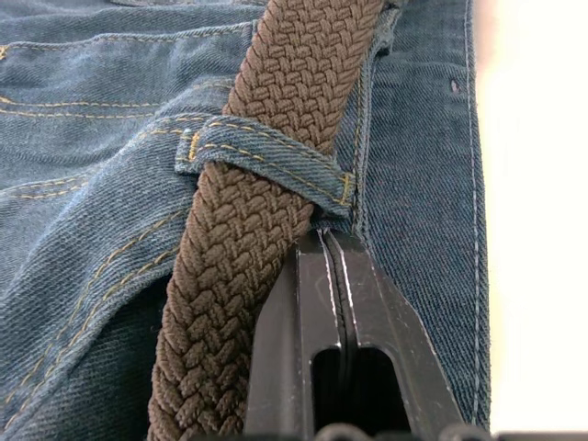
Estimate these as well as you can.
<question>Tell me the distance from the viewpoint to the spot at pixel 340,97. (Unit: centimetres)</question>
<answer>9.9 centimetres</answer>
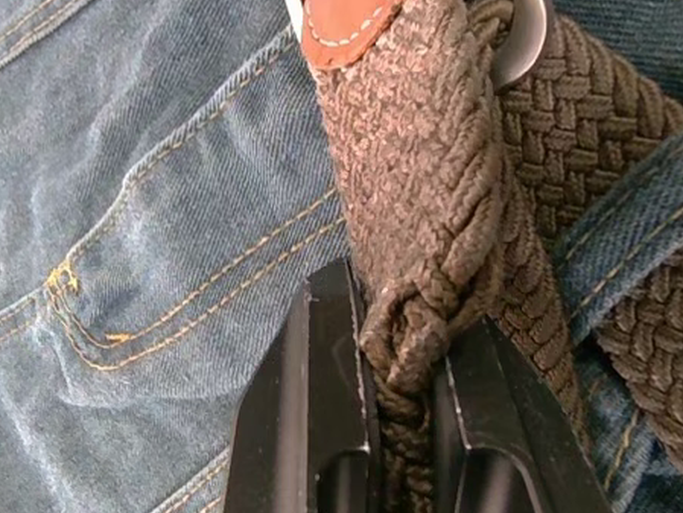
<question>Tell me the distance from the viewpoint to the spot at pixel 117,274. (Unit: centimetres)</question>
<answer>16.5 centimetres</answer>
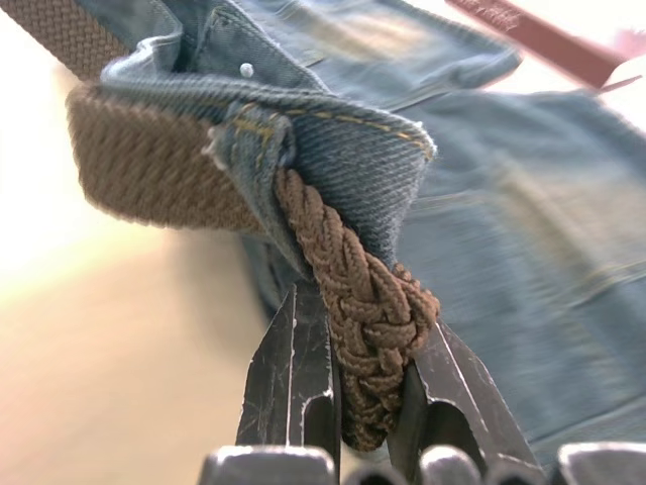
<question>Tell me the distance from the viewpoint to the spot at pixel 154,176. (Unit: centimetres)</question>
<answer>8.9 centimetres</answer>
